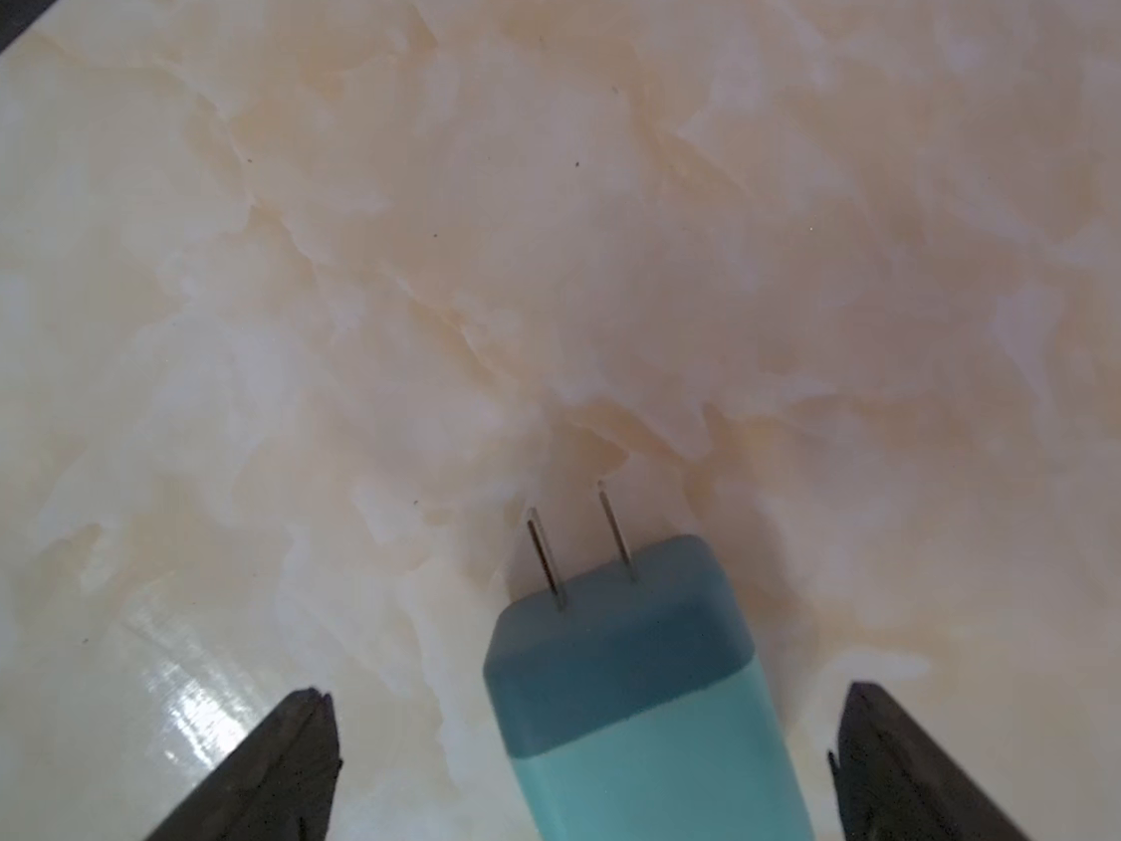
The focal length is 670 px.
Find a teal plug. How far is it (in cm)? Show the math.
Pixel: (645, 742)
Endpoints: (516, 777), (769, 691)
Span in pixels = sqrt((769 - 516)^2 + (777 - 691)^2) = 267 px
Physical span ≈ 4.2 cm
Distance = focal length * physical span / span in pixels = 670 * 4.2 / 267 = 10.5 cm
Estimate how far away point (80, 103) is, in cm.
13.1
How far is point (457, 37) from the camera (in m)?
0.13
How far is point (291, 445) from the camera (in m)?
0.13
